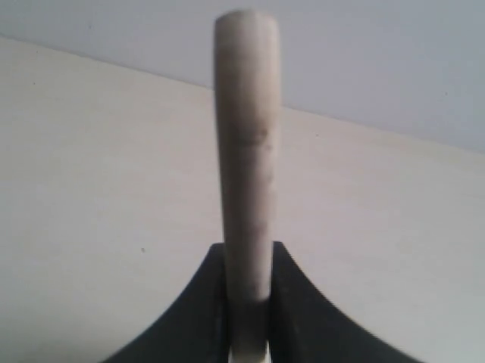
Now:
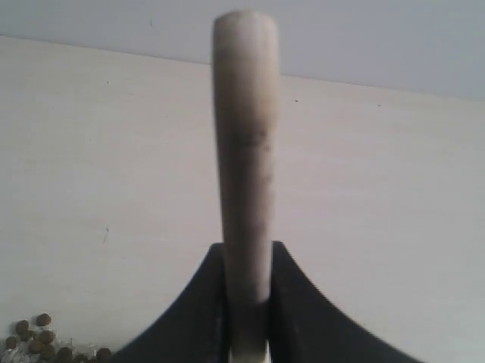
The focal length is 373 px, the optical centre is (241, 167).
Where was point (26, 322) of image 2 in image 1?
out of view
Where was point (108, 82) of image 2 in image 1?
[40, 85]
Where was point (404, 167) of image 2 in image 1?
[326, 207]
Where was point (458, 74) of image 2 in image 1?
[404, 114]
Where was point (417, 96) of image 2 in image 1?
[361, 131]
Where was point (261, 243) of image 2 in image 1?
moved
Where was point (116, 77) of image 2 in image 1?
[50, 80]
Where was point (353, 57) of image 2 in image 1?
[301, 85]
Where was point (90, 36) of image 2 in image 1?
[31, 32]
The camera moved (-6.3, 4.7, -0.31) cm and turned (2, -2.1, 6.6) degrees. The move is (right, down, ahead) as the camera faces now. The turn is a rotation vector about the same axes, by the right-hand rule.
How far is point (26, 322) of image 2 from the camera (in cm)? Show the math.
Same point in image 1: out of view, so can't triangulate
Depth by eye ≈ 23.3 cm
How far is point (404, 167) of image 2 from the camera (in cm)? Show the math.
Same point in image 1: (326, 207)
Lens distortion: small
Corrected for the turn = (326, 207) rotated by (-2, 2.1, -6.6) degrees = (346, 210)
Shift in x = 346 - 404 = -58 px
Pixels from centre = 346 - 241 = 105 px
Depth = (focal length · move right - pixels from centre · move ahead) / shift = (373 · (-6.3) - 105 · (-0.31)) / (-58) = (-2349.9 - (-32.55)) / (-58) = -2317.35 / (-58) = 40.0 cm
